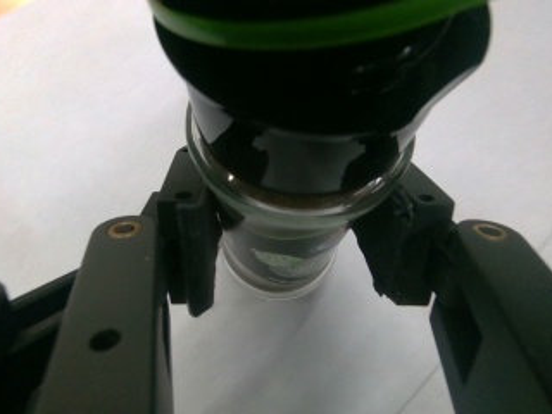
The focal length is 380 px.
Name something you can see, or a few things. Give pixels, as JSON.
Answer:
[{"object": "jar", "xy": [297, 156]}]

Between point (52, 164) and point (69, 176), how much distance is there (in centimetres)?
1.2

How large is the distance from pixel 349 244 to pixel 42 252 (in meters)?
0.13

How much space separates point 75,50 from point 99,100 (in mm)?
43

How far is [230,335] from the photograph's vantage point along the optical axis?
0.459 ft

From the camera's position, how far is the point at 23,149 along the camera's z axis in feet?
0.58

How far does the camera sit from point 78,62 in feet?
0.67

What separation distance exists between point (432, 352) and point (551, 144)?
114 millimetres

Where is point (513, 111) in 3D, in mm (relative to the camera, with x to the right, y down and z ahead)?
(114, -46, 183)

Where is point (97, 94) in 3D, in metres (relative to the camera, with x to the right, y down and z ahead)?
(-0.094, -0.059, 0.193)

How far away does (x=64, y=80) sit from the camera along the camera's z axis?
19.8 cm

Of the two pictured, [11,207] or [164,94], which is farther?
[164,94]

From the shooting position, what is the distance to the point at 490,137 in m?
0.18

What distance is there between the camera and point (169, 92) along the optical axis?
193 mm

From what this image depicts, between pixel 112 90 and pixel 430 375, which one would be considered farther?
pixel 112 90

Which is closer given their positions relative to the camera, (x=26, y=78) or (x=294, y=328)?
(x=294, y=328)

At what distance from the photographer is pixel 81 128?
183 mm

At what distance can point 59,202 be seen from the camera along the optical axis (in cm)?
16.5
